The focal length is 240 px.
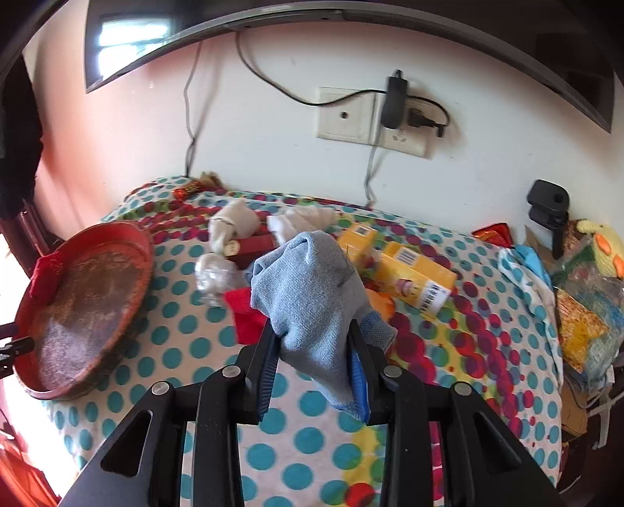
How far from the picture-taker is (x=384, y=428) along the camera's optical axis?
0.160 m

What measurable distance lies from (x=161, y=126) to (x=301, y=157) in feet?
1.070

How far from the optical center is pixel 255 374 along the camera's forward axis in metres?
0.074

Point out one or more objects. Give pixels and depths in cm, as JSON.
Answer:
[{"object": "grey sock", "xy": [312, 288], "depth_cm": 9.6}, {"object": "dotted bed", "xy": [187, 343], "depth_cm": 21.1}]

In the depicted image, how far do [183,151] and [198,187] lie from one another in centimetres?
9.3

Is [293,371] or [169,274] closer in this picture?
[293,371]

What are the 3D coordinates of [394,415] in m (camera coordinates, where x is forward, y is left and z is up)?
(0.056, -0.024, -0.043)

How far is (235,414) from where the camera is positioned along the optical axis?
0.204 ft

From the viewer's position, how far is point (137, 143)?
415 millimetres

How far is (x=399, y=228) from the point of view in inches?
14.11

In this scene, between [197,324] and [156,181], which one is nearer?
[197,324]

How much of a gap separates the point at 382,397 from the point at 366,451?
134 millimetres

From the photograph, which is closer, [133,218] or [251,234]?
[251,234]

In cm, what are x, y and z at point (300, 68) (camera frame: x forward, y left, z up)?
(26.3, 1.5, 28.7)

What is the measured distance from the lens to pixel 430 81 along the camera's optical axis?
8.87 inches

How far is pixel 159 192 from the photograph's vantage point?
39.4 centimetres

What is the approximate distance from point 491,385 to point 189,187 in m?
0.562

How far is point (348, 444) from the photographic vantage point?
0.498 ft
